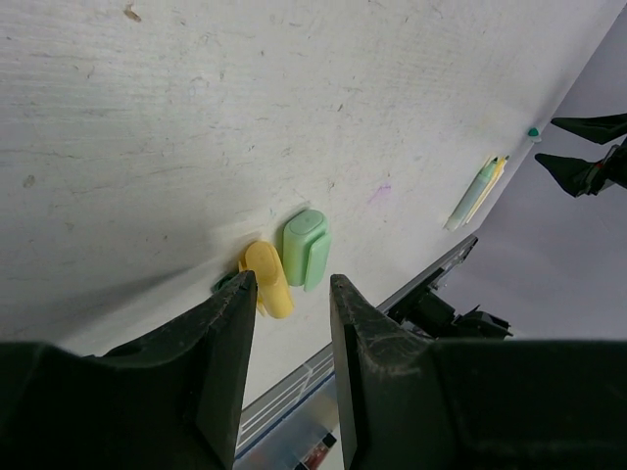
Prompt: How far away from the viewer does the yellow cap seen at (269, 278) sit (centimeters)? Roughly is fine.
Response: About 16 cm.

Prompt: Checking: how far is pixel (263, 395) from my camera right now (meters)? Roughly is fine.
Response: About 0.33 m.

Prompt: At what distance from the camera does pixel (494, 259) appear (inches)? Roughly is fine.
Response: About 33 in.

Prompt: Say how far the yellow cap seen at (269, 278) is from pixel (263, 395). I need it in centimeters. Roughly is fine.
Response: About 21 cm.

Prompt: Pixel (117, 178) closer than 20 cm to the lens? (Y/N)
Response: Y.

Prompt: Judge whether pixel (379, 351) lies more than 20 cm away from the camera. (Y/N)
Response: N.

